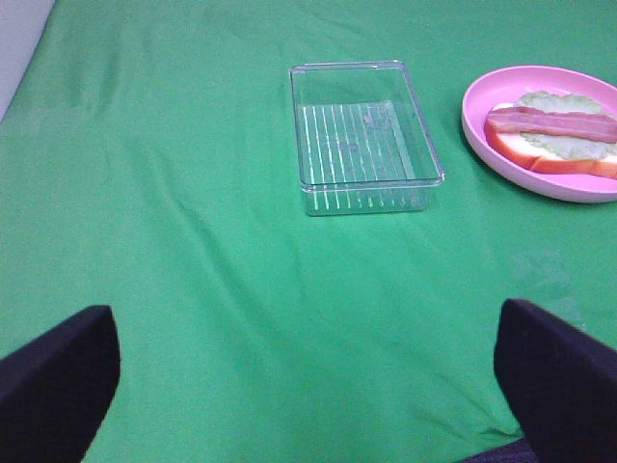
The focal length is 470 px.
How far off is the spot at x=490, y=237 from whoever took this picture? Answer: 45.2 centimeters
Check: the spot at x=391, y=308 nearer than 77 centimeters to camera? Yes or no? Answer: yes
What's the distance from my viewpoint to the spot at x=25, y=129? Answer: 53.4 centimeters
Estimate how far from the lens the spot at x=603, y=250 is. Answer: 44.5 centimeters
